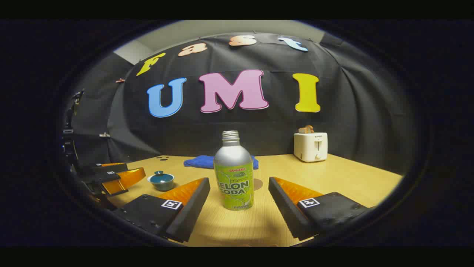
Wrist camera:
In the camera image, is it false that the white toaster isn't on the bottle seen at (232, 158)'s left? no
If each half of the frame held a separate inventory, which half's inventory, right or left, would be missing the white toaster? left
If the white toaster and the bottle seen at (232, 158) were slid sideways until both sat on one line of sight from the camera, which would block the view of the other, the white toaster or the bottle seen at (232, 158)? the bottle
